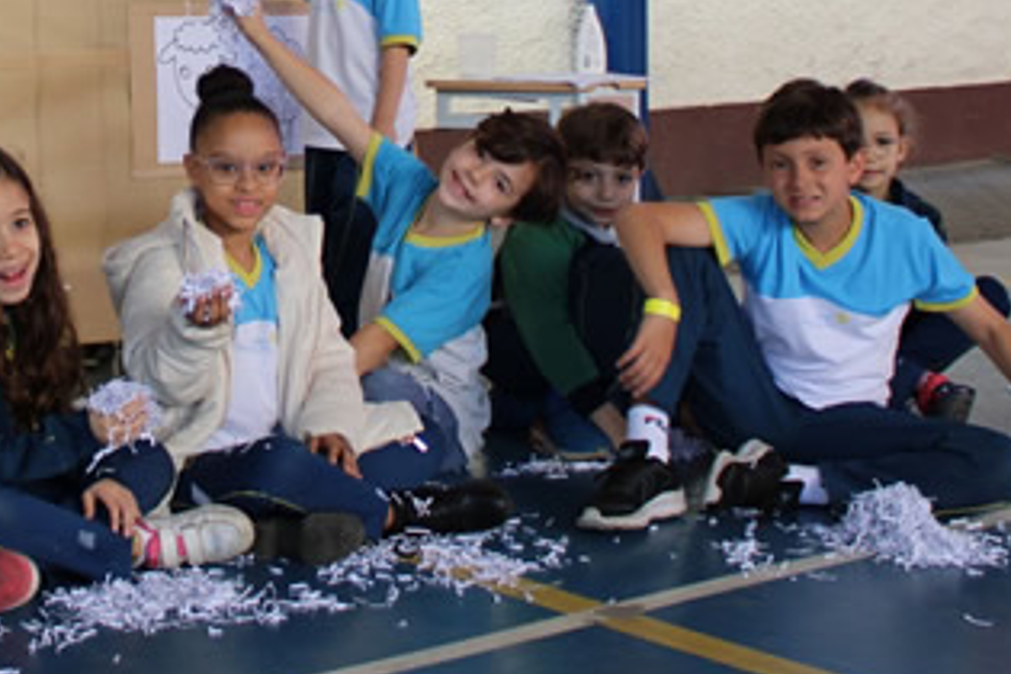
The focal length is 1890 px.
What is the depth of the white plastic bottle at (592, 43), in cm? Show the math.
Edges: (591, 3), (589, 77)
True size: about 33.0 cm
Size in pixels = sqrt((591 - 589)^2 + (77 - 3)^2) = 74 px
Distance = focal length * true size / size in pixels = 1890 * 33.0 / 74 = 842.8 cm
